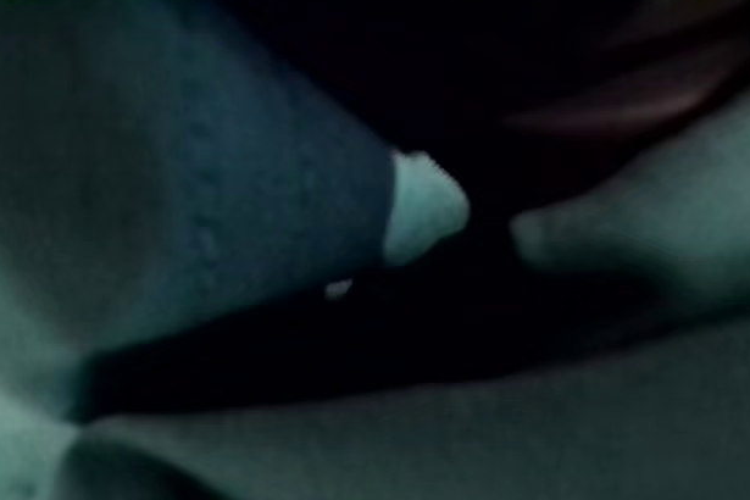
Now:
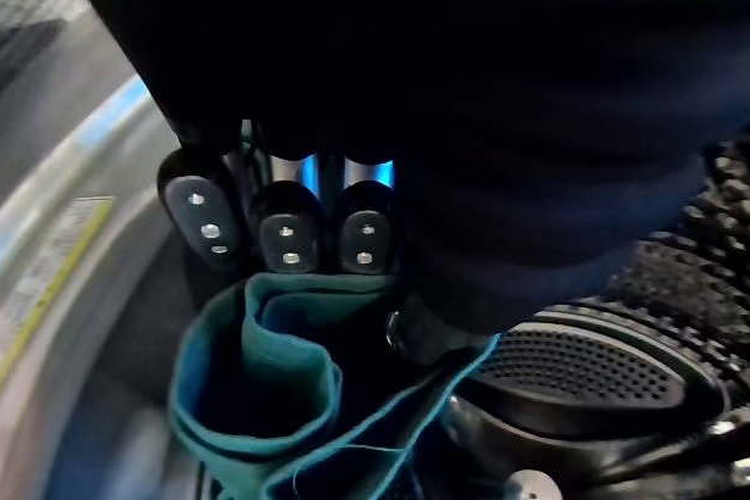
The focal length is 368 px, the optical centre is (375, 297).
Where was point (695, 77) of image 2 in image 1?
on the gripper
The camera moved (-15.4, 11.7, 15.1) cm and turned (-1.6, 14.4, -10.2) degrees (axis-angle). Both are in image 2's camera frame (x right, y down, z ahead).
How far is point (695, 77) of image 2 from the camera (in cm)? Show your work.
Match in image 1: it moves with the camera, so can't triangulate
Depth by eye ≈ 4.5 cm
